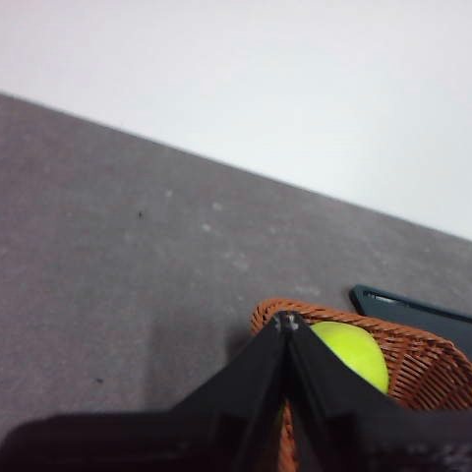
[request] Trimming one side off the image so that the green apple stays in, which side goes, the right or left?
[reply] left
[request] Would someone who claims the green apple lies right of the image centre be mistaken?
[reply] no
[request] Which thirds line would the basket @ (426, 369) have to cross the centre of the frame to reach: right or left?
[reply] left
